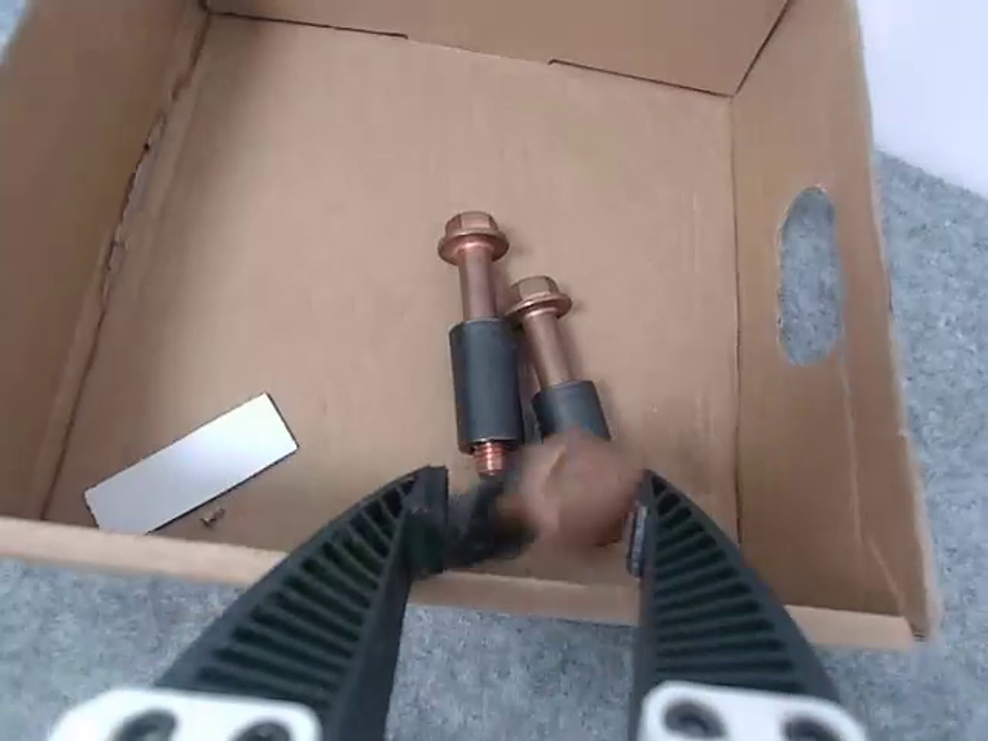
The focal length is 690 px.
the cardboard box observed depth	0.21 m
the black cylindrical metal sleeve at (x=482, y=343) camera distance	0.19 m
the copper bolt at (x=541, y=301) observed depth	0.19 m
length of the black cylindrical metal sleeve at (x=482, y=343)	0.03 m
